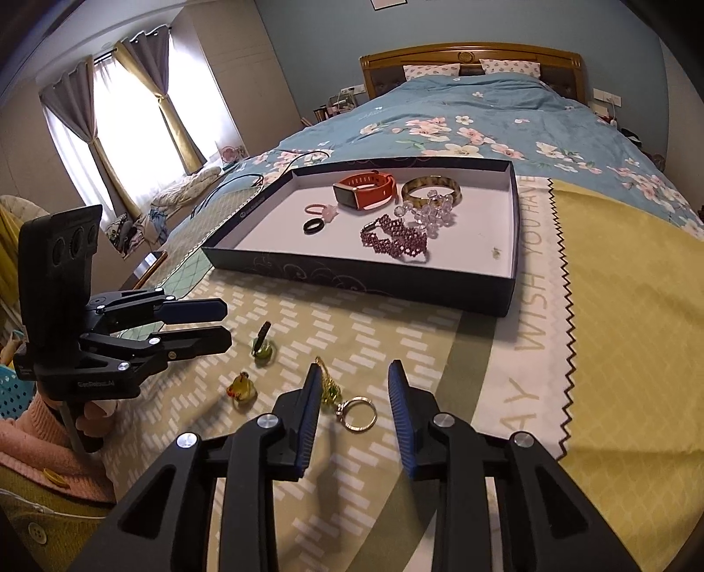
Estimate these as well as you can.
> Estimate the camera's range to the surface at (399,507).
In this image, the depth of the surface at (399,507) is roughly 9.5 cm.
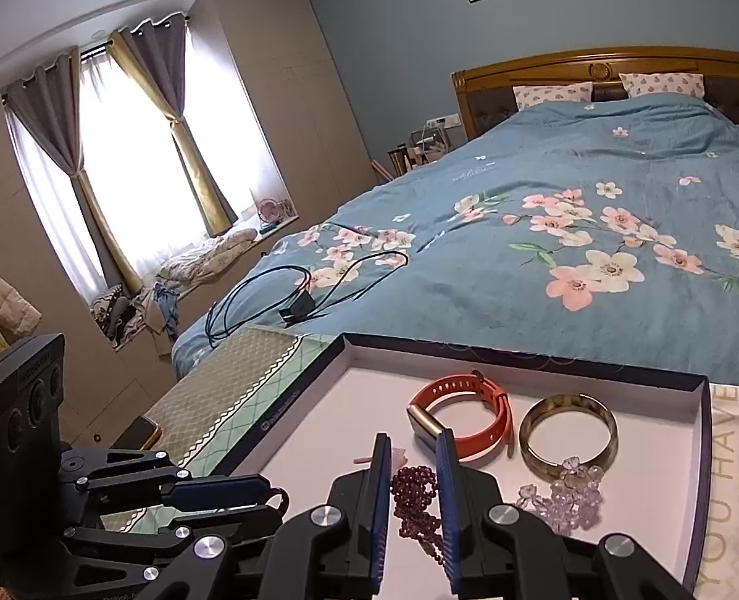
> Estimate the camera's range to the surface at (710,293).
In this image, the depth of the surface at (710,293) is roughly 33.2 cm.
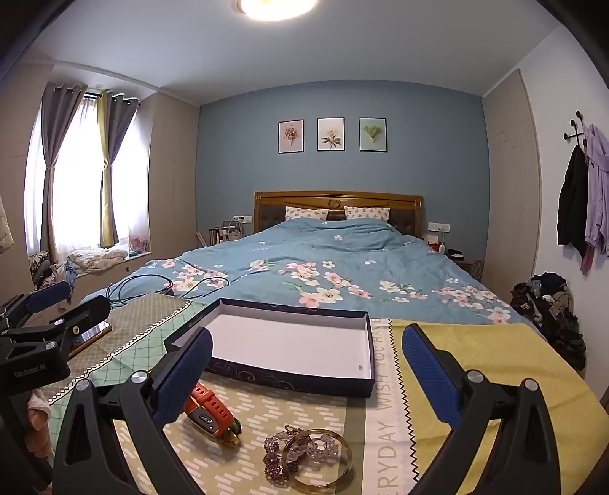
> Estimate the camera's range to the surface at (196,237).
In this image, the depth of the surface at (196,237) is roughly 291.6 cm.
